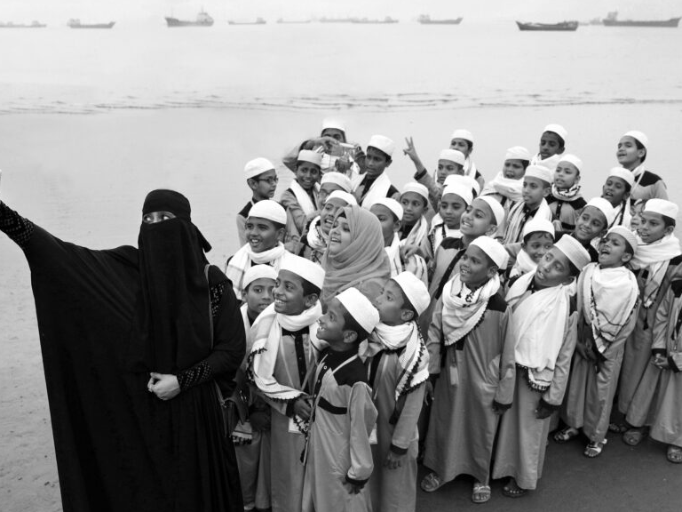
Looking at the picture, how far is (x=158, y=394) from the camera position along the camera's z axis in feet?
9.26

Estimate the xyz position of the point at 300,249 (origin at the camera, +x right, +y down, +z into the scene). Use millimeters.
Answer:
(-337, -55, 5298)

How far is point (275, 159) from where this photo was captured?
50.2 feet

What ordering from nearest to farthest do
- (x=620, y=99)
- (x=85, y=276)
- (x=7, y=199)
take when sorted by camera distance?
(x=85, y=276)
(x=7, y=199)
(x=620, y=99)

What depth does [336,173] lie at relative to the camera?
5.51 metres

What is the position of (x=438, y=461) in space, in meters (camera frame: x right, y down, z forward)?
(0.62, 1.31, 3.90)

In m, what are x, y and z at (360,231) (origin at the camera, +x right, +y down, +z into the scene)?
(0.12, -0.14, 3.62)

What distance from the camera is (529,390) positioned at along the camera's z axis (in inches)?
145

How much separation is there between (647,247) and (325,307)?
2.43m

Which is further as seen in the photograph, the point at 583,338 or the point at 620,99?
the point at 620,99

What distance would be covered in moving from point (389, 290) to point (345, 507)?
42.8 inches

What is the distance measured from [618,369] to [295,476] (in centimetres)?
241

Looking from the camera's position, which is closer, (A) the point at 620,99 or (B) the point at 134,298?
(B) the point at 134,298

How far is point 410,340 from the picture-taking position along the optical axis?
3.08 metres

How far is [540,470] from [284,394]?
71.7 inches

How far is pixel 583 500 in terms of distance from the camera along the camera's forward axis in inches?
147

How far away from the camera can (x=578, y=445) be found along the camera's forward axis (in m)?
4.31

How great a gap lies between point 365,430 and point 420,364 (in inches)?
17.3

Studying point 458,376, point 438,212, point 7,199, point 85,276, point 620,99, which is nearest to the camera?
point 85,276

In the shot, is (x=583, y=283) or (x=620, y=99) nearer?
(x=583, y=283)

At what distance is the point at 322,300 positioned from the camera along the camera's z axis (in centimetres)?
369

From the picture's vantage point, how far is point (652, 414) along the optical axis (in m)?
4.30

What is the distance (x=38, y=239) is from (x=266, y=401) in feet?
4.25
